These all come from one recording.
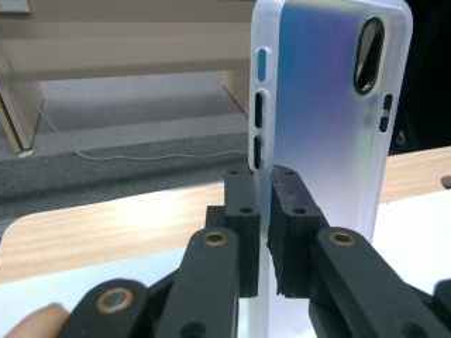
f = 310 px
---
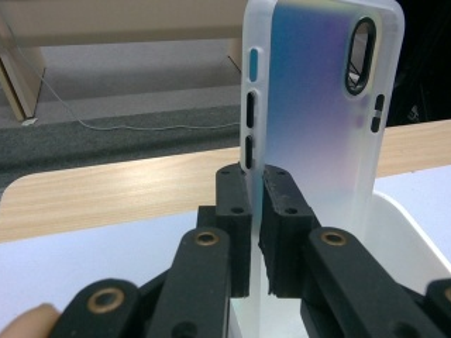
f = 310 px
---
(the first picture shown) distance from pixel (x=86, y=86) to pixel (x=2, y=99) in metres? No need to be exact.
About 0.8 meters.
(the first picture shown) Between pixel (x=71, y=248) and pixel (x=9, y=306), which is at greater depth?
Pixel (x=71, y=248).
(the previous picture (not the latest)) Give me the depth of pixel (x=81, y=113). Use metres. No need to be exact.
About 1.8 meters.
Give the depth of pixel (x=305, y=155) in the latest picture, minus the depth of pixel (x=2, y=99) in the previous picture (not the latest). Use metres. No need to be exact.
-1.2 meters.
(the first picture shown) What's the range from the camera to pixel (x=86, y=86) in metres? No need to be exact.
About 2.0 meters.
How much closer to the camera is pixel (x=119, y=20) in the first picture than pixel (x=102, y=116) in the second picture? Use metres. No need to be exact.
0.2 meters.
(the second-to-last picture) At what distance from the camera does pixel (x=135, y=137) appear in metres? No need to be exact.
About 1.6 meters.
